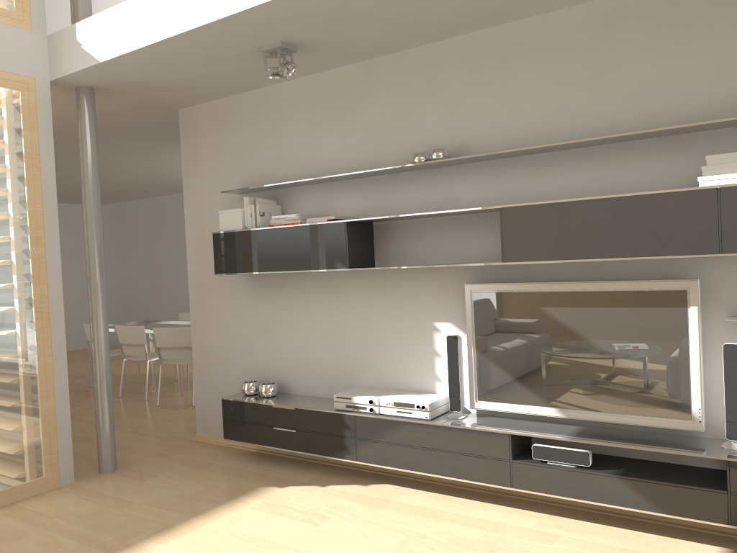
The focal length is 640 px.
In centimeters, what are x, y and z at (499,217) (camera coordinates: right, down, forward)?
(75, -34, 368)

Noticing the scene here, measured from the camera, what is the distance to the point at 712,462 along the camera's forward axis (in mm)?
3118

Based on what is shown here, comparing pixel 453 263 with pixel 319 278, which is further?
pixel 319 278

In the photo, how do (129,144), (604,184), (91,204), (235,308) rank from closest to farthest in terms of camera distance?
(604,184)
(91,204)
(235,308)
(129,144)

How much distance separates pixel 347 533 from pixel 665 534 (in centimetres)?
157

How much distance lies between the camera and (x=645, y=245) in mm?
2959

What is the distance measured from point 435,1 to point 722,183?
63.9 inches

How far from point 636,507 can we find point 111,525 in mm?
2769

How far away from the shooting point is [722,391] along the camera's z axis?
3.08m

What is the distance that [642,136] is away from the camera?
3.14 m

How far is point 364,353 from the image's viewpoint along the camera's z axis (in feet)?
14.0

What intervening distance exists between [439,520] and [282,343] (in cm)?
181

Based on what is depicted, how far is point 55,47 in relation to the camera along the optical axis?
419cm

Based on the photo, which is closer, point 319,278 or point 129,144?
point 319,278

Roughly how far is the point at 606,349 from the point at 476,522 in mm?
1131

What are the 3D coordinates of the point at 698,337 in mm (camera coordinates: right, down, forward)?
(1572, 290, 3040)

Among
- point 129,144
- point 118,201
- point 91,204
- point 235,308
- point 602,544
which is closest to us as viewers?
point 602,544

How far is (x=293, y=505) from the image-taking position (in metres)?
3.73

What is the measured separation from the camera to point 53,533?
3482 millimetres

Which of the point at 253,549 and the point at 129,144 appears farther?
the point at 129,144

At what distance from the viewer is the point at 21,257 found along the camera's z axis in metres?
4.07

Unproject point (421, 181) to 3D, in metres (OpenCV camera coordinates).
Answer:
(0.33, -0.59, 3.95)

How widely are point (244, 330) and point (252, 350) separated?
0.17 m
